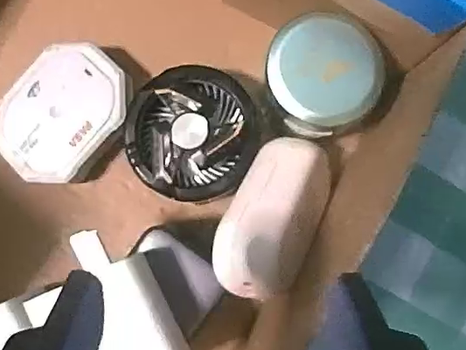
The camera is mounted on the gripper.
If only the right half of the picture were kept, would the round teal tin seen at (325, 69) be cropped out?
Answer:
no
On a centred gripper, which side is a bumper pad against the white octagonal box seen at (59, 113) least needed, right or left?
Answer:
right
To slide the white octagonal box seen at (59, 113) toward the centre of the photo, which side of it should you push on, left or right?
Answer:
left
